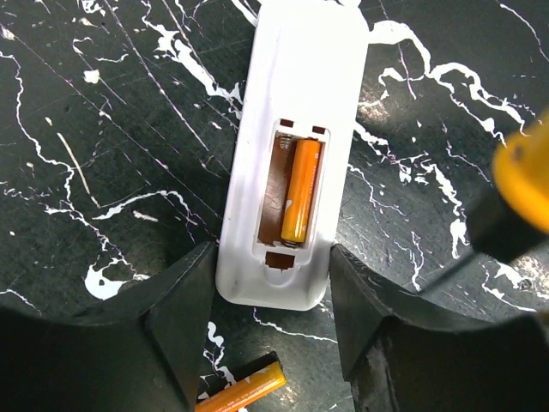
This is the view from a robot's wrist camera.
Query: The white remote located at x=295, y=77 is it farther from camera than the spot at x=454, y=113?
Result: nope
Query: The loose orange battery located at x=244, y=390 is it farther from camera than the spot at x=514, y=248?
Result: nope
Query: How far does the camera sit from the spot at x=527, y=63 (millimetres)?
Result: Somewhere near 175 millimetres.
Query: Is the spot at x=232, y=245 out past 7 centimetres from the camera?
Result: yep
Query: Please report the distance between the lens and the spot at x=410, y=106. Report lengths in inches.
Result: It's about 6.5 inches away.
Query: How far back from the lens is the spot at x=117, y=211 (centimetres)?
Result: Depth: 14.7 centimetres.
